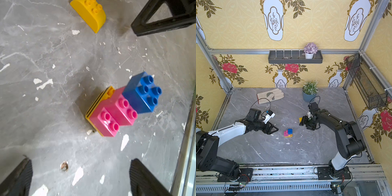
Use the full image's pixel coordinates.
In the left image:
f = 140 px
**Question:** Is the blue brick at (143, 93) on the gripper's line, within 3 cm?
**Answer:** No.

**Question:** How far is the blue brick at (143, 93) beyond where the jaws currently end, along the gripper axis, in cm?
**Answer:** 6.0 cm or so.

